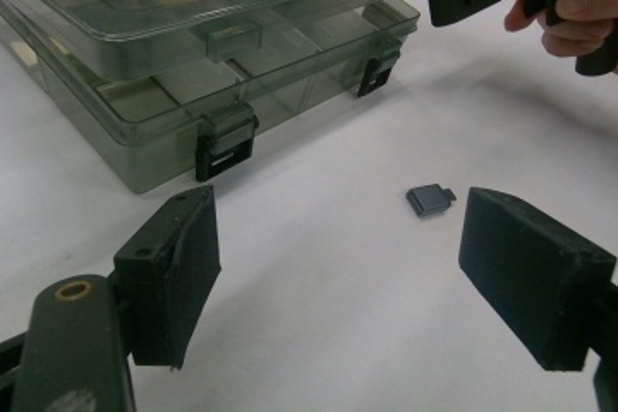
Measure the width of the little adapter at (431,201) from the image.
Options: 1.4 centimeters | 3.0 centimeters
Answer: 1.4 centimeters
The little adapter at (431,201) is how far from the camera?
Options: 31.5 centimeters | 18.7 centimeters
Answer: 18.7 centimeters
